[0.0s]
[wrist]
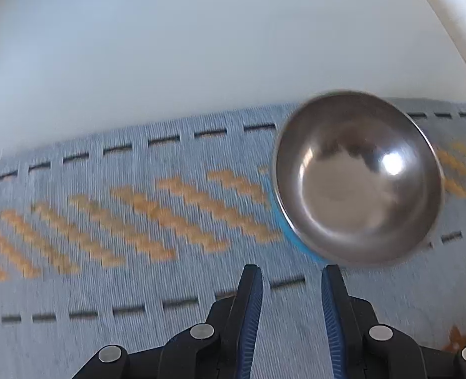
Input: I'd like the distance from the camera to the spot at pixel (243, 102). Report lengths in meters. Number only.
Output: 0.252
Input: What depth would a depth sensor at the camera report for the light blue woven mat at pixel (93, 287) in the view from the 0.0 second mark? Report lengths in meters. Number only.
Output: 0.205
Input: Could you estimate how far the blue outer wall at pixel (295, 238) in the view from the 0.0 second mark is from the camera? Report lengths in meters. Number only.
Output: 0.164
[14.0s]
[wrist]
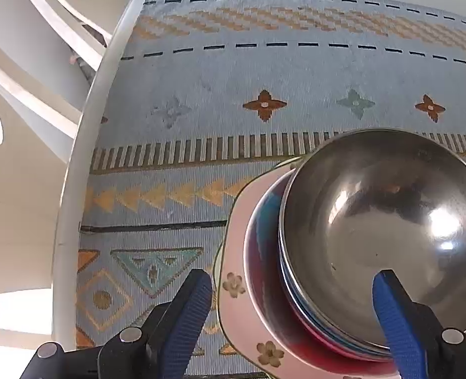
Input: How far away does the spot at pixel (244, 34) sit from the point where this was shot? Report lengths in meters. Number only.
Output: 0.360
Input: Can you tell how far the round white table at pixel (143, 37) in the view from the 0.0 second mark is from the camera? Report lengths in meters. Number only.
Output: 0.273
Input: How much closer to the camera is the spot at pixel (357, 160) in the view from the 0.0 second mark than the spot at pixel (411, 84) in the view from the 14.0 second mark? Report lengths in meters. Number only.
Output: 0.114
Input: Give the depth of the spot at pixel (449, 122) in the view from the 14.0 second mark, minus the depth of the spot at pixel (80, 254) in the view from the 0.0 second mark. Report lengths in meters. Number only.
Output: 0.075
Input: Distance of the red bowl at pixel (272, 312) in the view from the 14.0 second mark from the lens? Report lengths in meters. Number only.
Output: 0.135
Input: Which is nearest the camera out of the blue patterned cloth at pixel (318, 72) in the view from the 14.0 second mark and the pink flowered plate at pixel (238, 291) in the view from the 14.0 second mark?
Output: pink flowered plate
